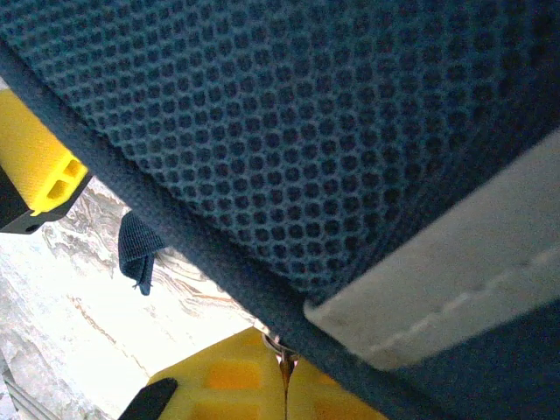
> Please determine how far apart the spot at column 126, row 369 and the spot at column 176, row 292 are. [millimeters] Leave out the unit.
134
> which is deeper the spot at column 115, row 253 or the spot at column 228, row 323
spot at column 115, row 253
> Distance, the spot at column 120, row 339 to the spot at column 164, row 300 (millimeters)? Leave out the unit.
93
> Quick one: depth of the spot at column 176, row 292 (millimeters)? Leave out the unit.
204
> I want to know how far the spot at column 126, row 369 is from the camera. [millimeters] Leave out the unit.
284
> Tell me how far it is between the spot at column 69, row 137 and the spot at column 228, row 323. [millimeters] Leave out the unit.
136
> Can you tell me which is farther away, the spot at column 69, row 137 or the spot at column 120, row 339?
spot at column 120, row 339
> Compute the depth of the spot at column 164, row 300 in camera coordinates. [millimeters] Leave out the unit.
214
